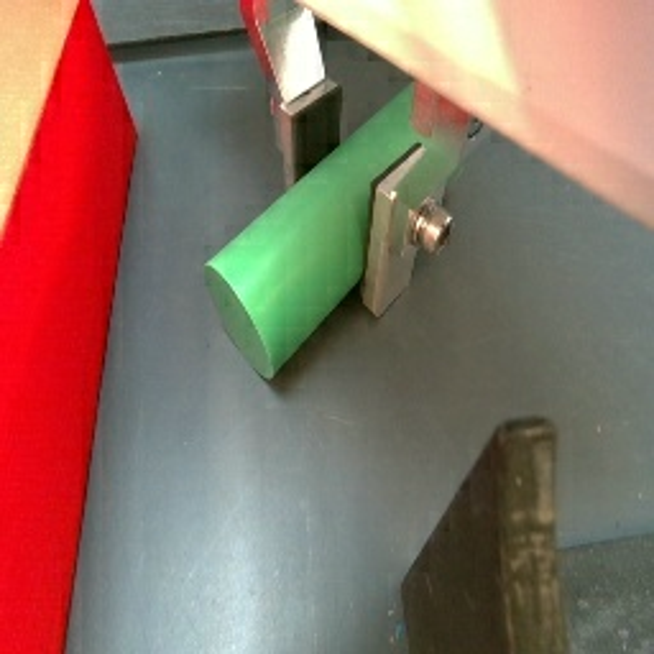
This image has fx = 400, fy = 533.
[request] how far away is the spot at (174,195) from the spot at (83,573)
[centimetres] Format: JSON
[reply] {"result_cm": 11.3}
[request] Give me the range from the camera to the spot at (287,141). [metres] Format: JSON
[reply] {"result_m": 0.132}
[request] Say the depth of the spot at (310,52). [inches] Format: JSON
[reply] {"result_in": 5.0}
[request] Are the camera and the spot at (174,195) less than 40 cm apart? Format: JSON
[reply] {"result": true}
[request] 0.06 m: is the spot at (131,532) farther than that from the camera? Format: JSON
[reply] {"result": true}
